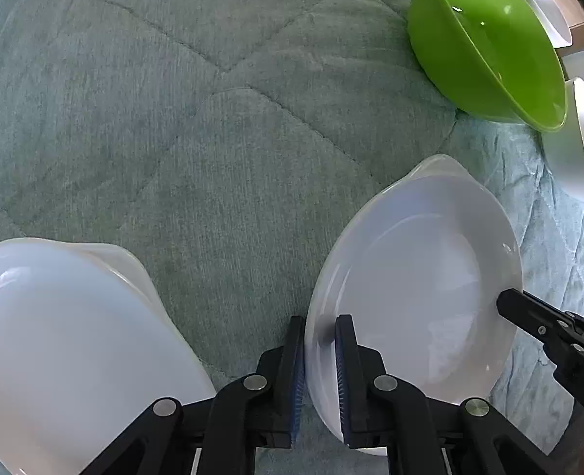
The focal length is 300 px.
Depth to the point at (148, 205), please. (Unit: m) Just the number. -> 0.122
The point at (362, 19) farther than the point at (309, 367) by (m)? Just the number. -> 0.036
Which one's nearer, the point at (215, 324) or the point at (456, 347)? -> point at (215, 324)
